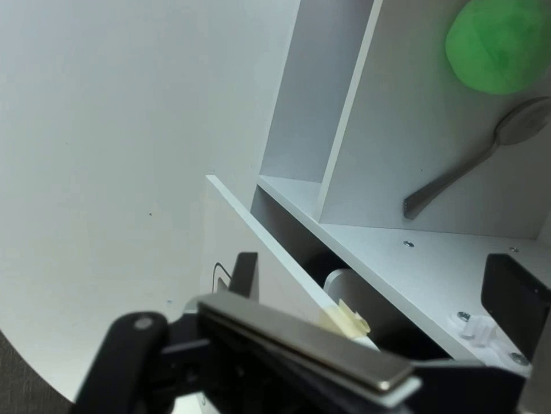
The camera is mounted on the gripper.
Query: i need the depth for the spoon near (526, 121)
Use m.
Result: about 0.335 m
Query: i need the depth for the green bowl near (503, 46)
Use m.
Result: about 0.249 m
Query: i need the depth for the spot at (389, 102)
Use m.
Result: about 0.281 m
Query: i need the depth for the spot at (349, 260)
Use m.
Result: about 0.259 m
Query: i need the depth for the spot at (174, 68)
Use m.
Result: about 0.393 m
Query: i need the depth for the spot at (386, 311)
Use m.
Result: about 0.305 m
